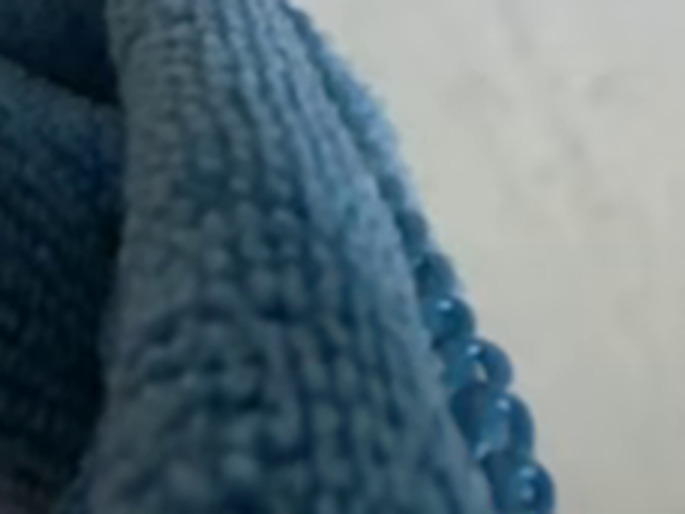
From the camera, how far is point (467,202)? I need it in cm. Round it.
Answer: 39 centimetres
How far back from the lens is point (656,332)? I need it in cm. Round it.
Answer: 46 centimetres
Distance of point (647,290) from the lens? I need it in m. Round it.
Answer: 0.43 metres
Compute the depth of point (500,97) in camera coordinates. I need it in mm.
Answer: 348 millimetres
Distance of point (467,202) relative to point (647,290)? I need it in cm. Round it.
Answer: 10 centimetres
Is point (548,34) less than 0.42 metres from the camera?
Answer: Yes
